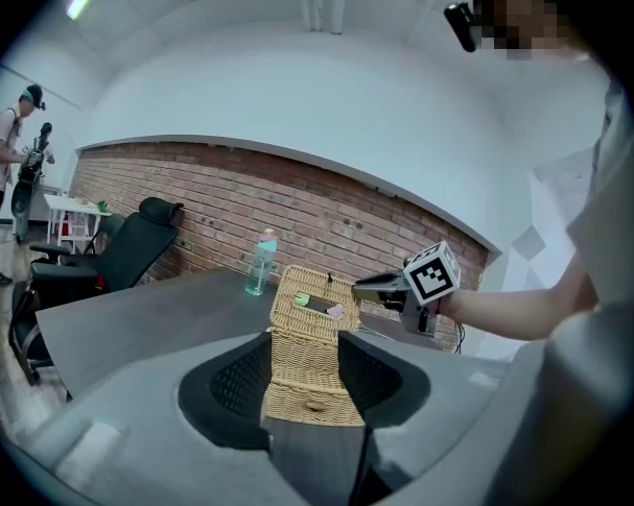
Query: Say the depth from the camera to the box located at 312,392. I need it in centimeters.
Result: 16.8
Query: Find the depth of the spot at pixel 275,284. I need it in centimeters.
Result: 83.2
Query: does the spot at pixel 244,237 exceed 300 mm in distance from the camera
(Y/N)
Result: Y
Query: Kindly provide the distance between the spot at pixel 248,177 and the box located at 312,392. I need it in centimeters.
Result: 97.4
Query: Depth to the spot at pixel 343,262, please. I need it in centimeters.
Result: 84.3
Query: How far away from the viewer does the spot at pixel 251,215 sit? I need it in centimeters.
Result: 81.9
